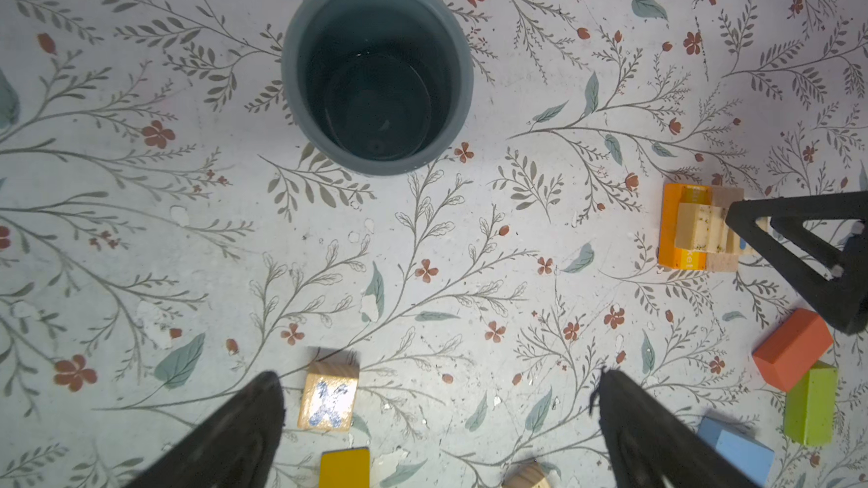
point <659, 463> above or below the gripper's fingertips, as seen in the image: below
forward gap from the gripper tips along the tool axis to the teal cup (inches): 5.9
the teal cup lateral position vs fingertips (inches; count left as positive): 1.5
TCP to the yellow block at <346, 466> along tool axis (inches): 2.1
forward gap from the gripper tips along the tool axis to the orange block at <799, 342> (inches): 4.9
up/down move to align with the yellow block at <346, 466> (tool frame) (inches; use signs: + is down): 5.5
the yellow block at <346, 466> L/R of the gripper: left
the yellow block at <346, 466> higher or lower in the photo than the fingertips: lower
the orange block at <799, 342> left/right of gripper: right
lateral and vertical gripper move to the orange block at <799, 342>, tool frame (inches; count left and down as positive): (-11.3, 5.0)
